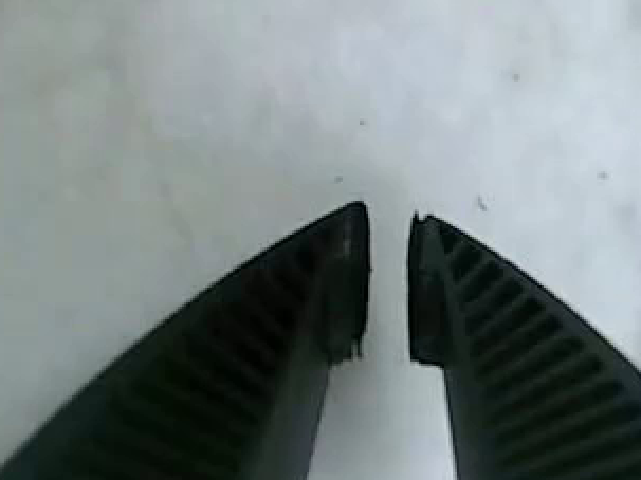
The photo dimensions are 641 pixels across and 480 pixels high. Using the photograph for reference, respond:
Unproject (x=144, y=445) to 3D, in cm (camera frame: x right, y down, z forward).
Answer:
(-1.7, 1.9, 9.8)

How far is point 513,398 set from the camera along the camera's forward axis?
0.101m

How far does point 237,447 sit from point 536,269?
0.063 meters

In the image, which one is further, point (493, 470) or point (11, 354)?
point (11, 354)

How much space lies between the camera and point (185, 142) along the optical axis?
0.151 meters

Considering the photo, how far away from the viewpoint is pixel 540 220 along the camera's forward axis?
14.3 centimetres

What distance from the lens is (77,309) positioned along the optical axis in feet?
0.508

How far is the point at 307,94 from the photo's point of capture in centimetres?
14.8

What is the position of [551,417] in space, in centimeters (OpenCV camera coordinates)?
(2.3, 1.8, 9.8)

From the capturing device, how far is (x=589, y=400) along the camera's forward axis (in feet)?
0.326

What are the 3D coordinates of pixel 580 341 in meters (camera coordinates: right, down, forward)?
(0.029, 0.012, 0.107)

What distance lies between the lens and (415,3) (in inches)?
5.72

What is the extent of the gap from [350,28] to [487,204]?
0.035m

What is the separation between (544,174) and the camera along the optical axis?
0.143m

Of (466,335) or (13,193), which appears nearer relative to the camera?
(466,335)

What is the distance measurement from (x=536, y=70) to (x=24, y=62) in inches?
3.17

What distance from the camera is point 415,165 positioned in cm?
14.6

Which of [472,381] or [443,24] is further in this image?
[443,24]

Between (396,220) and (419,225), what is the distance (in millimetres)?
14

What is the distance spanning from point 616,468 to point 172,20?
97mm
